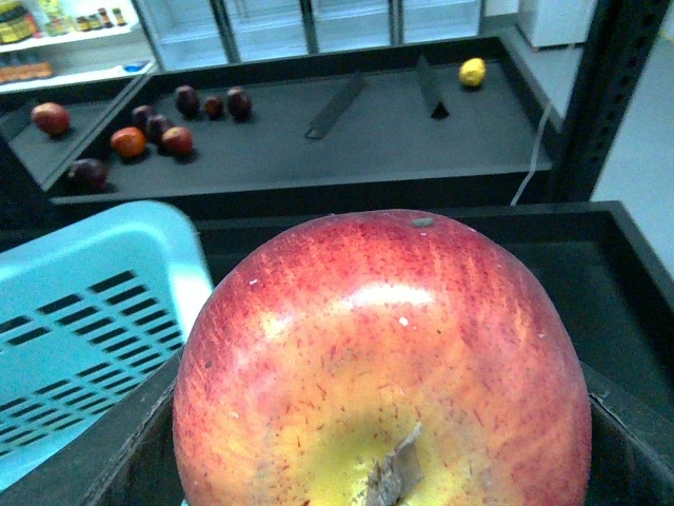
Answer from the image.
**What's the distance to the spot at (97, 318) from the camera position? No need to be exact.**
Approx. 25 centimetres

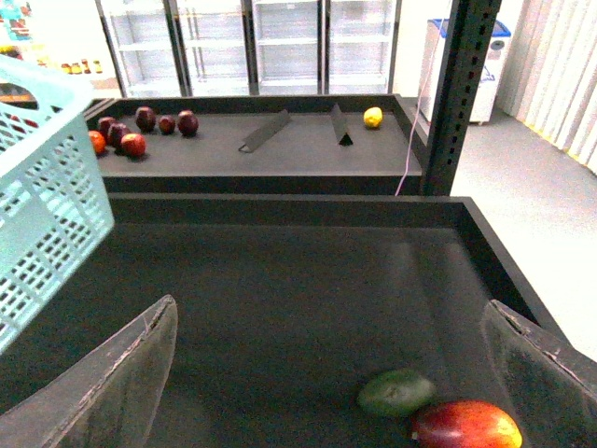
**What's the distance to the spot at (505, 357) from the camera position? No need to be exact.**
Approx. 9 centimetres

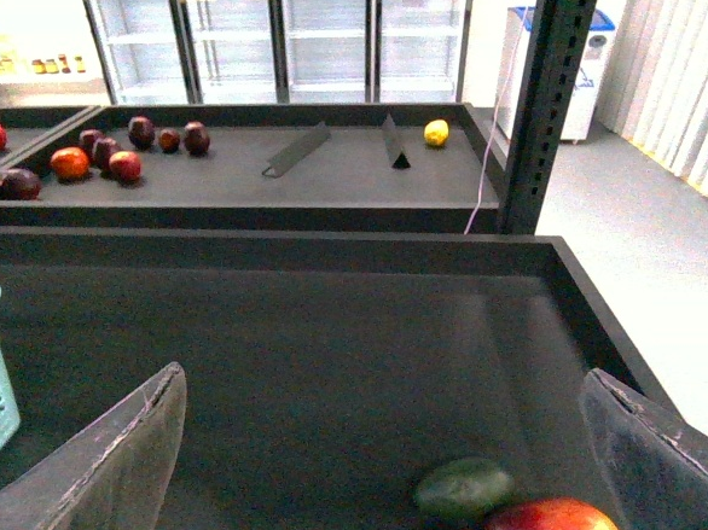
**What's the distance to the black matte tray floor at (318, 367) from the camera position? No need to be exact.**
Approx. 66 centimetres

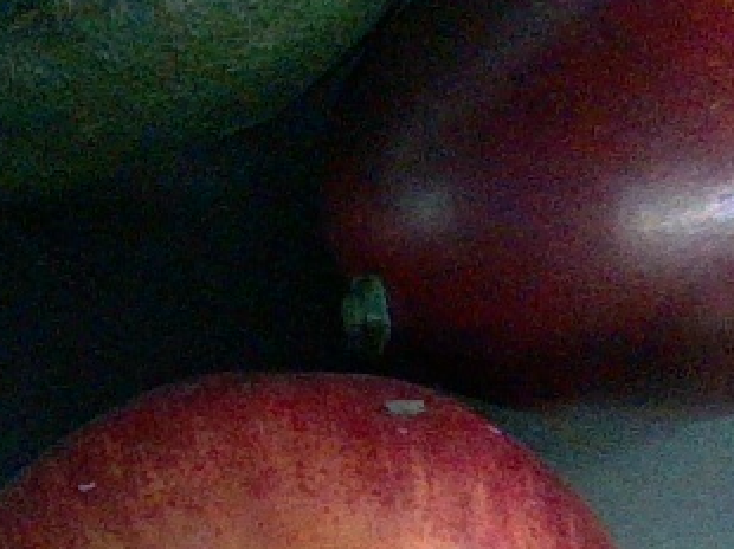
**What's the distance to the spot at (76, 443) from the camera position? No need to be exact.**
Approx. 8 centimetres

